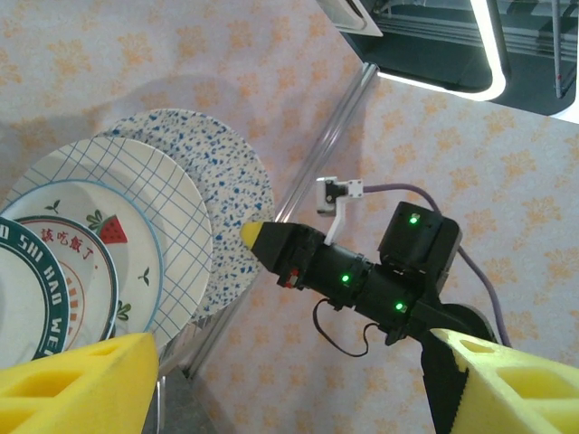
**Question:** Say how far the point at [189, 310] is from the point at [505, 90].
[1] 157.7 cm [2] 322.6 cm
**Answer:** [2] 322.6 cm

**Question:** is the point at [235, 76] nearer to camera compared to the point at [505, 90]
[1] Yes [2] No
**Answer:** [1] Yes

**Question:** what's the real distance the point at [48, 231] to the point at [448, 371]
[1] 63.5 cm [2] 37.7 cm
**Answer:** [2] 37.7 cm

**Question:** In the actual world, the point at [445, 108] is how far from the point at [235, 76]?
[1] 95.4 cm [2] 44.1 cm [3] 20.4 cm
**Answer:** [2] 44.1 cm

